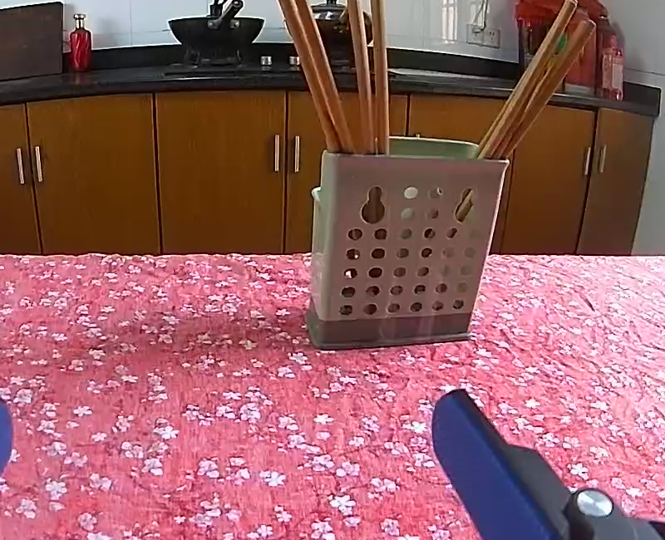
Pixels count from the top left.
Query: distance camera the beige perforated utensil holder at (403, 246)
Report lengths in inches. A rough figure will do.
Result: 14
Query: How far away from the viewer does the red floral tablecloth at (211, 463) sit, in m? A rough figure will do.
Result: 0.26
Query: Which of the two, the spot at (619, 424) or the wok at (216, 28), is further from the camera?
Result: wok at (216, 28)
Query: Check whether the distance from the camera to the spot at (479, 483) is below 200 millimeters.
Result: Yes.
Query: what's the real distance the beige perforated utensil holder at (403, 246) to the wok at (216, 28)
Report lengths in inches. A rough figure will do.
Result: 53
